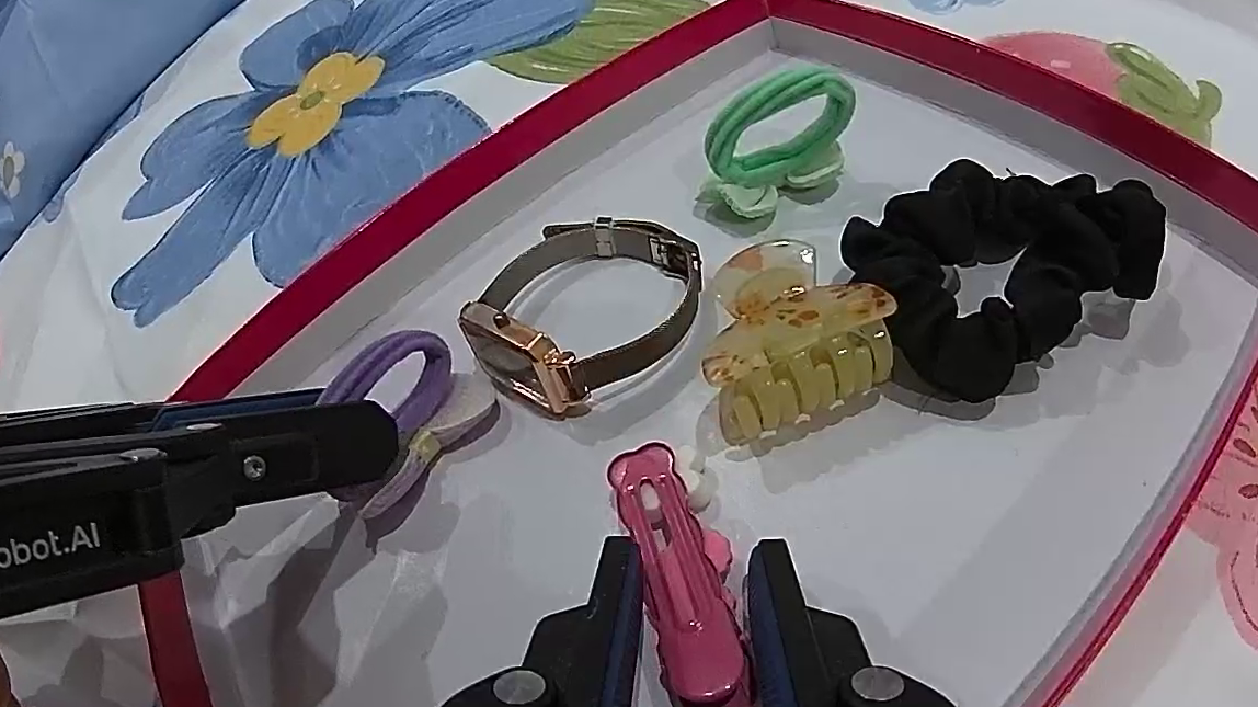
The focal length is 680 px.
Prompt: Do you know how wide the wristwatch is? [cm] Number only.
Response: 6.2

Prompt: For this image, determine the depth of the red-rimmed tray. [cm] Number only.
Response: 12.4

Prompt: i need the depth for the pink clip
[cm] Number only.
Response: 12.4

